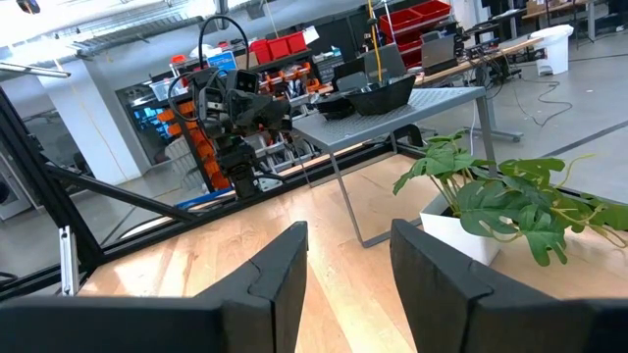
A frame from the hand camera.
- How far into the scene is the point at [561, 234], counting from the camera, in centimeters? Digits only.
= 24.8
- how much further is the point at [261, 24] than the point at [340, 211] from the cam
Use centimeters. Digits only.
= 349.8
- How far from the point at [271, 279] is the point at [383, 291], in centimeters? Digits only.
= 31.2
